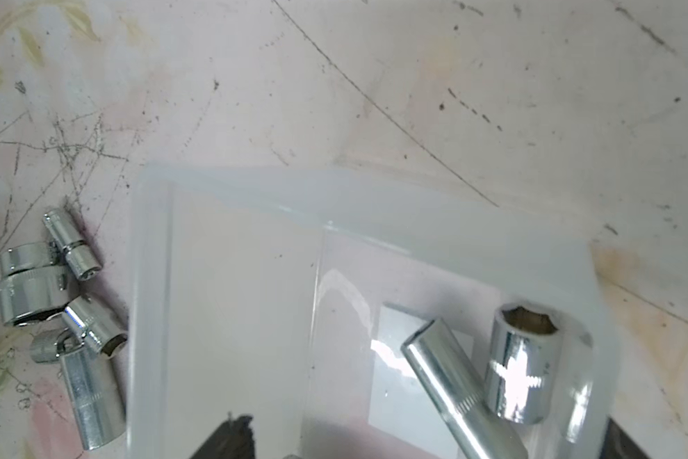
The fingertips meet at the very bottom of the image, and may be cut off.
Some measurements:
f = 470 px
[request] To line the hand up with the thin socket near (x=492, y=447), how far left or right, and how far up or down? A rough figure will do.
[reply] right by 25 mm, down by 49 mm
[request] If the hand keeps moving straight where it points, how far until the fingertips are level with the thin socket near (x=492, y=447)? A rough figure will do.
[reply] roughly 34 mm
